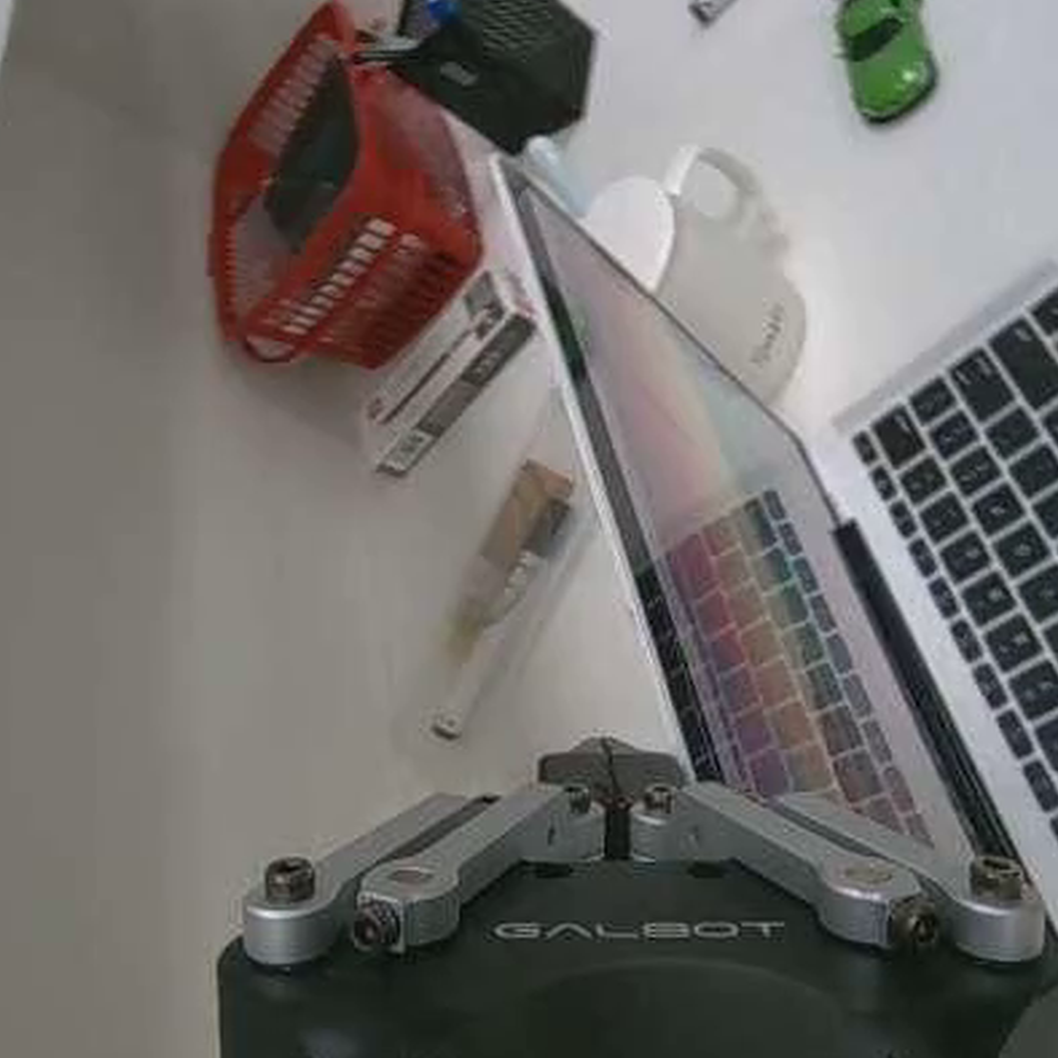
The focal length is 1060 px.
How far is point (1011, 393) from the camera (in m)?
0.367
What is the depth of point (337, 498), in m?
0.642
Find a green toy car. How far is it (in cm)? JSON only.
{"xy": [890, 71], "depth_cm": 46.2}
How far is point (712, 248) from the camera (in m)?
0.423
